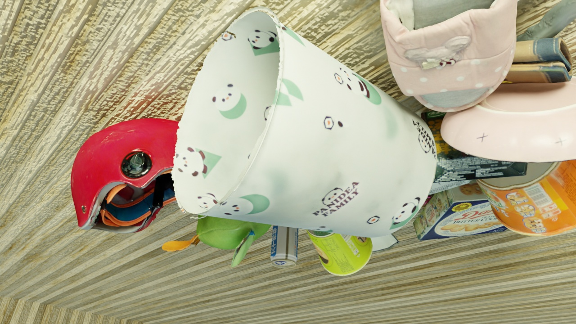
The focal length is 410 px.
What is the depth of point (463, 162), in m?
0.522
